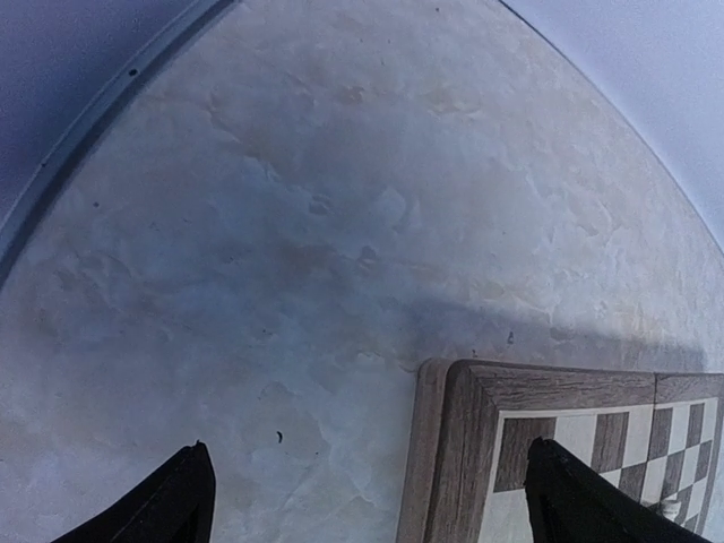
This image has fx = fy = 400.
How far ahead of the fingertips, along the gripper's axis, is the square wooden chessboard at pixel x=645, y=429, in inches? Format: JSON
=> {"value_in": 2.1}
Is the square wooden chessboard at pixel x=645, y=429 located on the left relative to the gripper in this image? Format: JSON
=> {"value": false}
